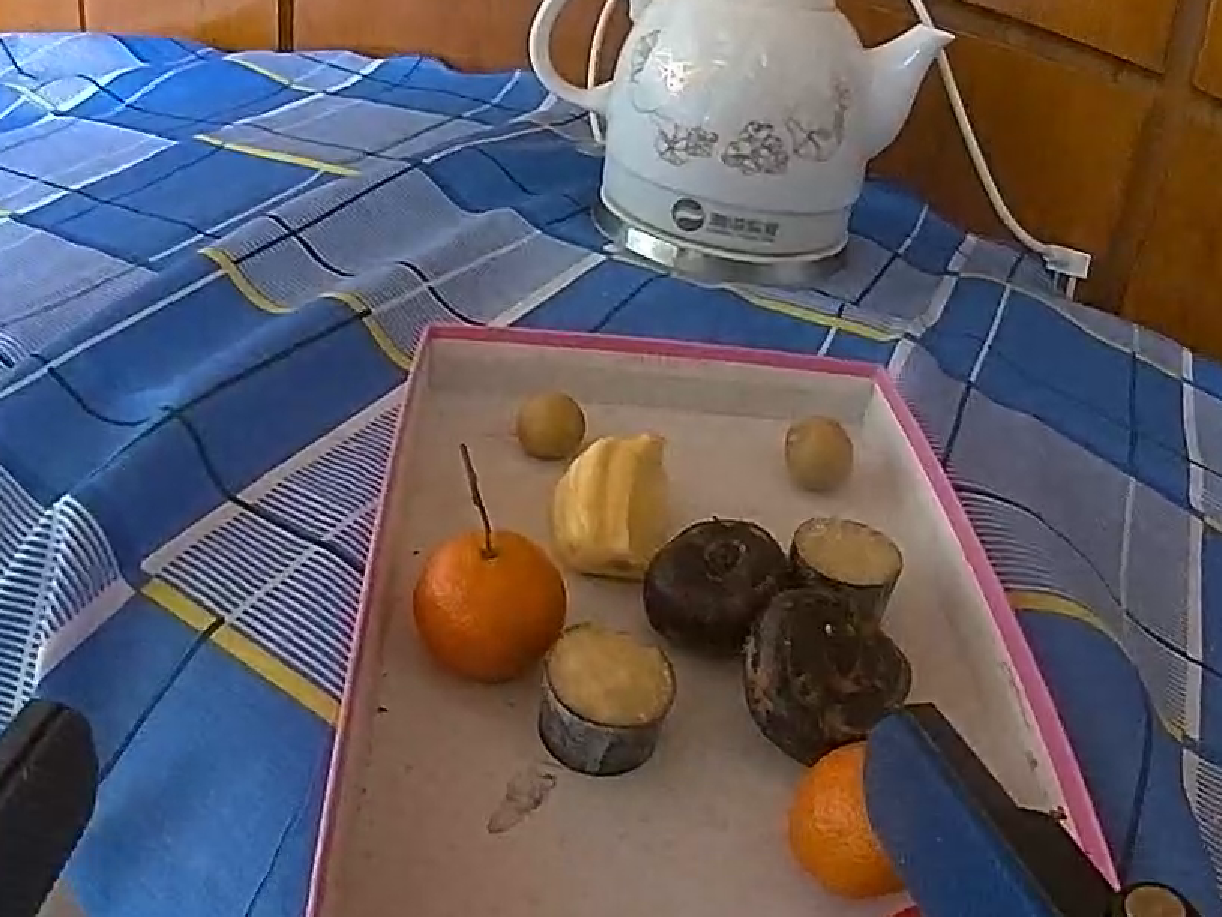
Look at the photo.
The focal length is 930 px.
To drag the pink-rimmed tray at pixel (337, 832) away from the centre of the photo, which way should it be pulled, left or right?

left

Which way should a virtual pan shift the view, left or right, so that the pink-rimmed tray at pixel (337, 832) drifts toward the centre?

left

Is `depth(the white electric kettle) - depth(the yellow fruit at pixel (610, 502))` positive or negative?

positive

